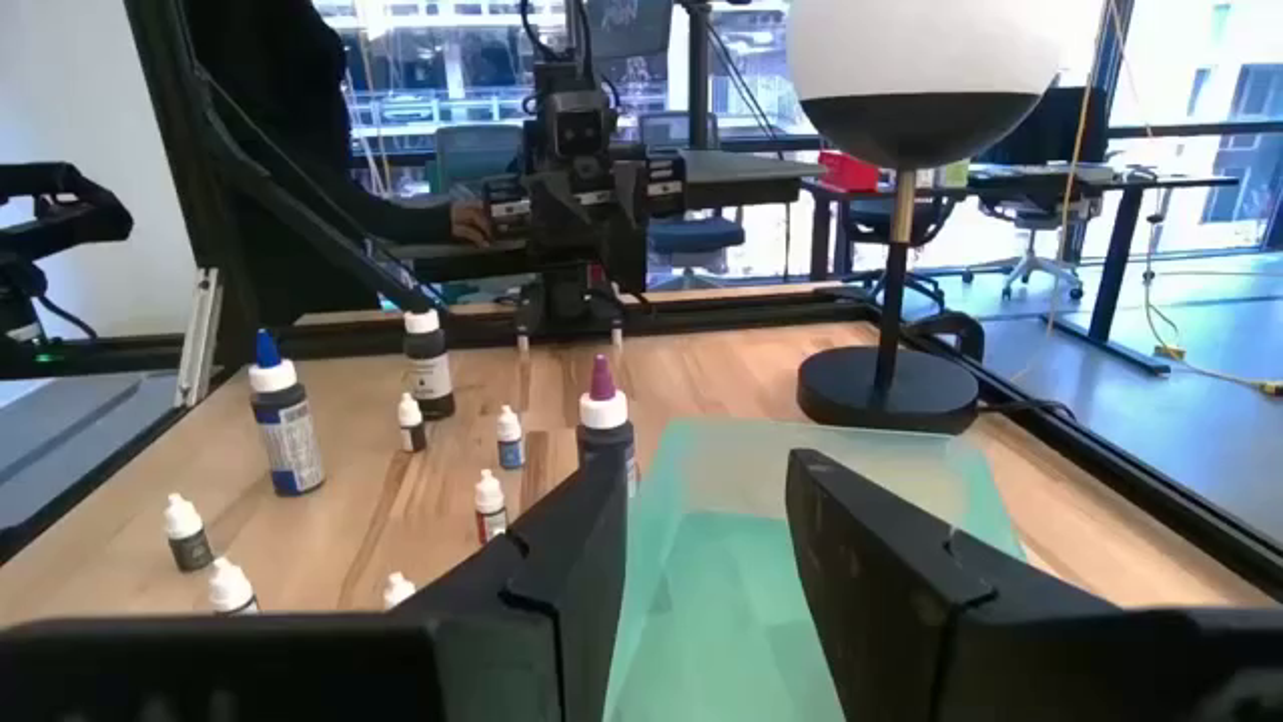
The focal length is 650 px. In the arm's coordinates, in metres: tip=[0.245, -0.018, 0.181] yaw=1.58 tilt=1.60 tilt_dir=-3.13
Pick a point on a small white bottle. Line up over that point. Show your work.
Small white bottle: at (233, 600)
Going straight down, the gripper lands: below the picture
Gap right in the picture ≈ -0.228 m
Gap up in the picture ≈ 0.171 m
Picture right, in the arm's axes = (cos(yaw), sin(yaw)) = (cos(1.58), sin(1.58)) = (-0.009, 1.000)
Picture up, in the arm's axes = (-sin(yaw), cos(yaw)) = (-1.000, -0.009)
Move = gap right · picture right + gap up · picture up = -0.228 · (-0.009, 1.000) + 0.171 · (-1.000, -0.009) = (-0.169, -0.230) m
New position = tip + move = (0.245, -0.018) + (-0.169, -0.230) = (0.076, -0.248) m
Length of the move = √((-0.169)² + (-0.230)²) = 0.285 m
Lined up to begin with (within 0.02 m)? 0.285 ≥ 0.02, so no
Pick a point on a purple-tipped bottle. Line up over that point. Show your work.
Purple-tipped bottle: at (604, 432)
Going straight down, the gripper lands: below the picture
Gap right in the picture ≈ -0.042 m
Gap up in the picture ≈ 0.238 m
Picture right, in the arm's axes = (cos(yaw), sin(yaw)) = (cos(1.58), sin(1.58)) = (-0.009, 1.000)
Picture up, in the arm's axes = (-sin(yaw), cos(yaw)) = (-1.000, -0.009)
Move = gap right · picture right + gap up · picture up = -0.042 · (-0.009, 1.000) + 0.238 · (-1.000, -0.009) = (-0.238, -0.044) m
New position = tip + move = (0.245, -0.018) + (-0.238, -0.044) = (0.007, -0.062) m
Length of the move = √((-0.238)² + (-0.044)²) = 0.242 m
Lined up to begin with (within 0.02 m)? 0.242 ≥ 0.02, so no
